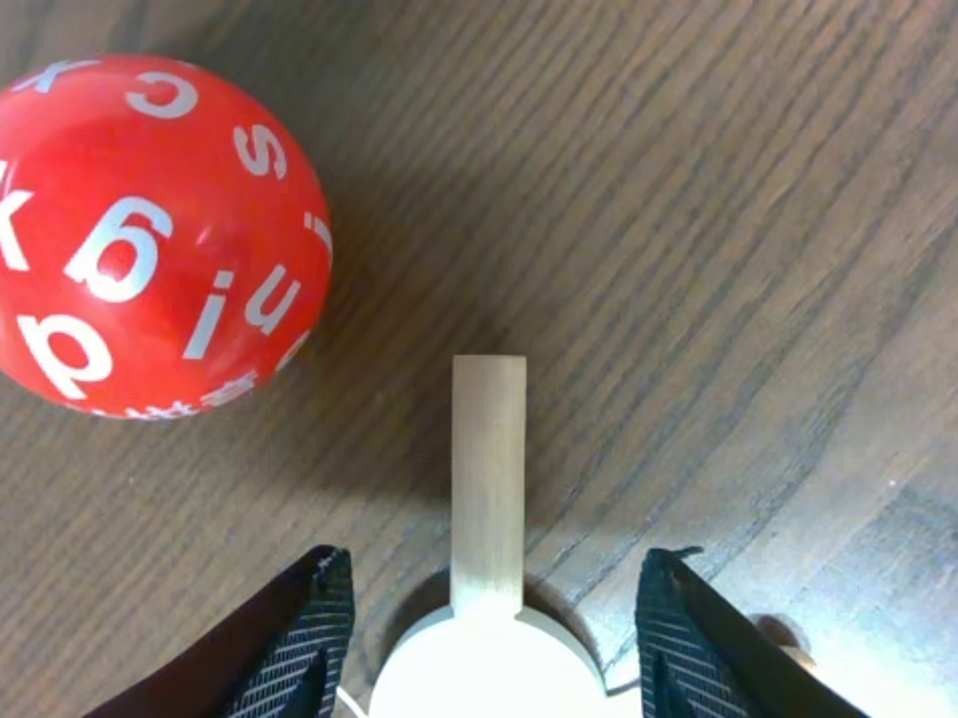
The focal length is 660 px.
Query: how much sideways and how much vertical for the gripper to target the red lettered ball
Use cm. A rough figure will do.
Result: Just 5 cm to the left and 5 cm up.
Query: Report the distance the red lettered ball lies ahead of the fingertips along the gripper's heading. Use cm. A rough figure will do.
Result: 2 cm or so.
